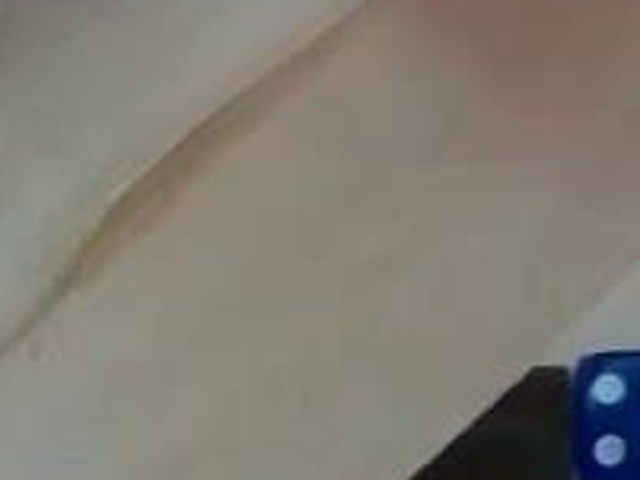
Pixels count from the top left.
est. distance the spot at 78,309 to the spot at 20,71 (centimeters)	3.3
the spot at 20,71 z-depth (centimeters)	14.5
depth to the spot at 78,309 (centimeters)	13.6
